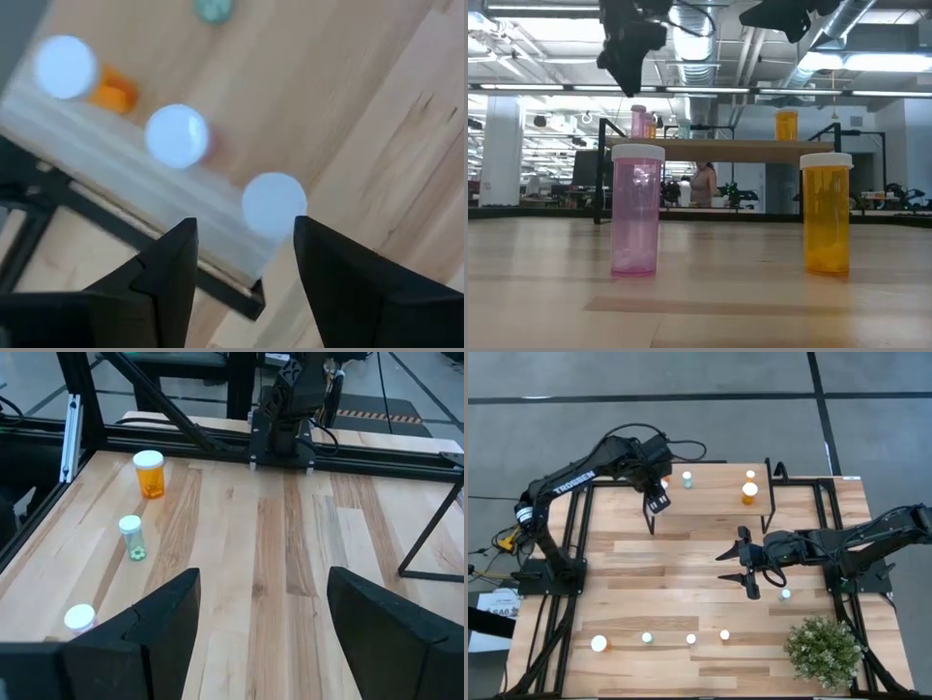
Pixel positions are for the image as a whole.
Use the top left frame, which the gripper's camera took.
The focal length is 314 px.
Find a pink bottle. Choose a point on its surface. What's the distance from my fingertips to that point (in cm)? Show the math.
Where the fingertips would meet: at (245, 231), depth ≈ 11.0 cm
Pink bottle: at (179, 135), depth ≈ 12.8 cm
Ahead = object depth - fingertip depth = 12.8 - 11.0 = 1.8 cm
Right of the fingertips ≈ -2.5 cm
Down from the fingertips ≈ -3.6 cm
Distance = √(ahead² + right² + down²) = √(1.8² + (-2.5)² + (-3.6)²) = 4.7 cm
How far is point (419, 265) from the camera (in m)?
0.325
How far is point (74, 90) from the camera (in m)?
0.130
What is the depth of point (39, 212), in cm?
34.0
